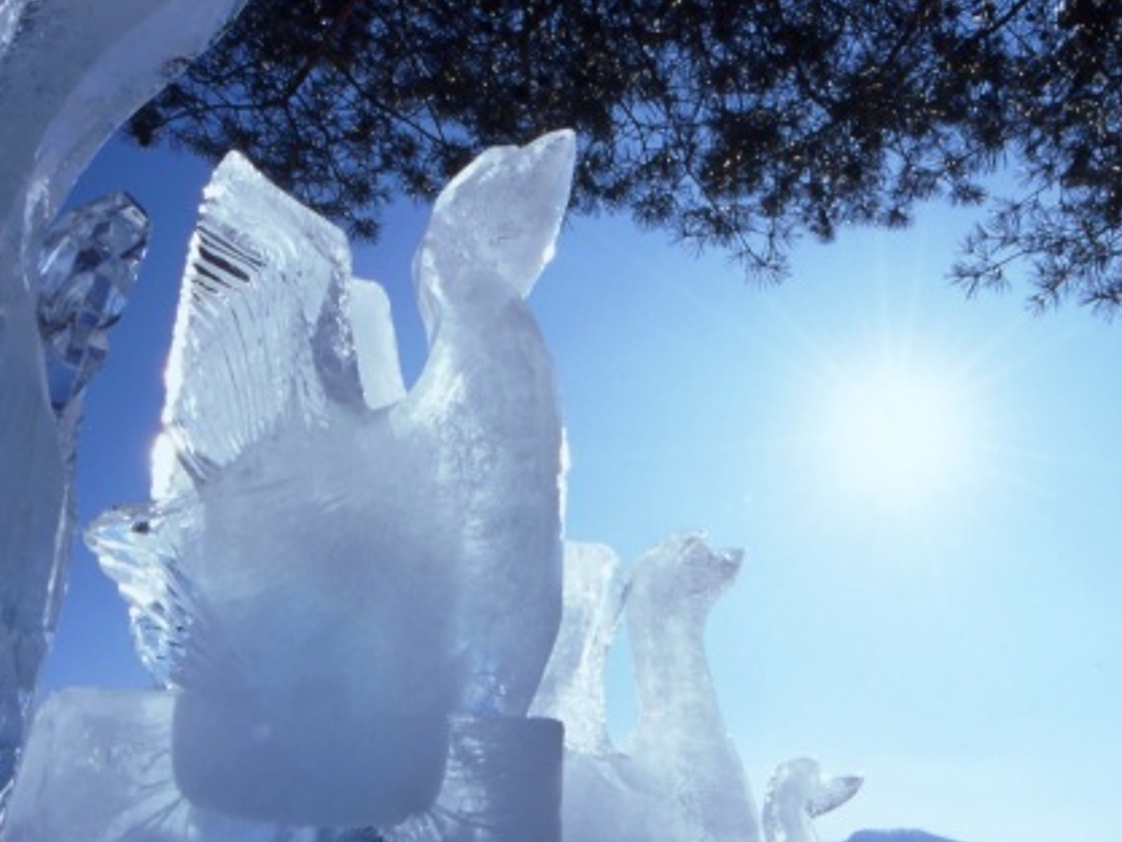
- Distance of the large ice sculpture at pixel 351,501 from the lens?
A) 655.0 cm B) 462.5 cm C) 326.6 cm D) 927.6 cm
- C
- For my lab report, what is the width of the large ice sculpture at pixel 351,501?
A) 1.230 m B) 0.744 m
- B
